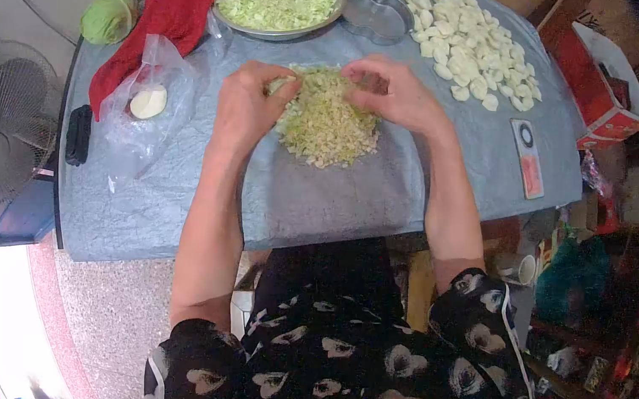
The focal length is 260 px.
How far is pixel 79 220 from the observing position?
293 millimetres

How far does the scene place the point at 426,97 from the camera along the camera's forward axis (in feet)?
0.896

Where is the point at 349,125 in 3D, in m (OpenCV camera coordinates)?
(0.042, -0.099, 0.339)

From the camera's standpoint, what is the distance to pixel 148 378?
196 mm

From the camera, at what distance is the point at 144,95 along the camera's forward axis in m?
0.317

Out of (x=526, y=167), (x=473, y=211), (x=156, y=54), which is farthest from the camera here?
(x=526, y=167)

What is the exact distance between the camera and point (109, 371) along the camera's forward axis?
0.872 meters

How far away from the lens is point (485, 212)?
394 mm

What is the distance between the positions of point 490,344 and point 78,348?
1857 millimetres

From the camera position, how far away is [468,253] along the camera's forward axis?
1.047 feet

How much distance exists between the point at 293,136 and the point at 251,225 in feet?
0.434

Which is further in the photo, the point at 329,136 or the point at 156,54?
the point at 329,136

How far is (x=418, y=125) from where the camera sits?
287mm

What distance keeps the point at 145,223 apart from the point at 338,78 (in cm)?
34.9

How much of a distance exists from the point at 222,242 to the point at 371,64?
0.284 metres

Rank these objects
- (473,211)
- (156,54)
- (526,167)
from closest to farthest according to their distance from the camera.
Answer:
(156,54)
(473,211)
(526,167)

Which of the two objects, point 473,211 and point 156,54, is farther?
point 473,211

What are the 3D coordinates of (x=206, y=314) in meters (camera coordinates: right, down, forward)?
(-0.142, 0.149, 0.289)

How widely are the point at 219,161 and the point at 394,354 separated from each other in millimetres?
298

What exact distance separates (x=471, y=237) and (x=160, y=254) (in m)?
0.446

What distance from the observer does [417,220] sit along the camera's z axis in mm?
375

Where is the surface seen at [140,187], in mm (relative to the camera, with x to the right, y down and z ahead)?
(-261, -20, 319)
